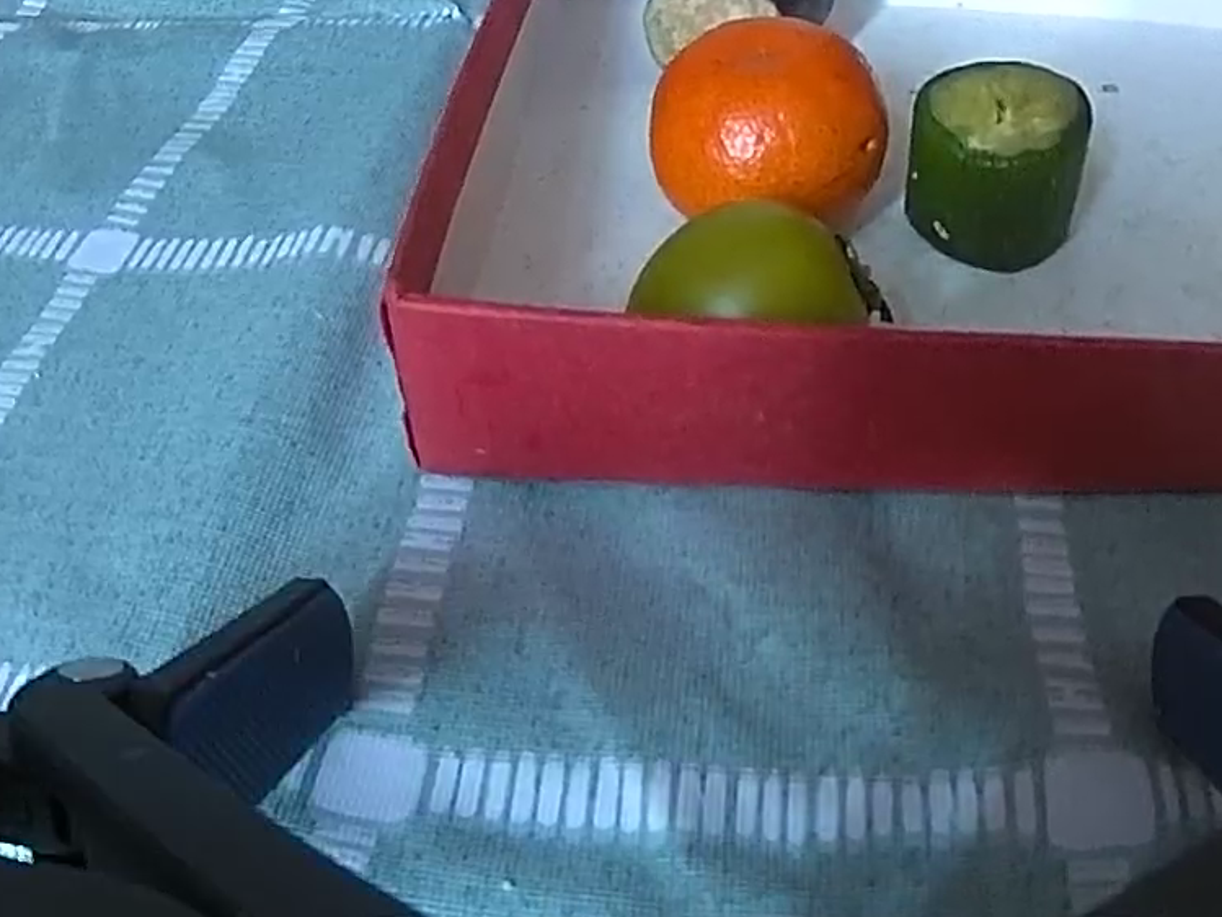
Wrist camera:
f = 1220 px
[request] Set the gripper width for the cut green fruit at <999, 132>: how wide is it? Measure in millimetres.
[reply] 31 mm
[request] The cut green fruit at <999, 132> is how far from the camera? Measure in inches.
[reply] 8.2 in
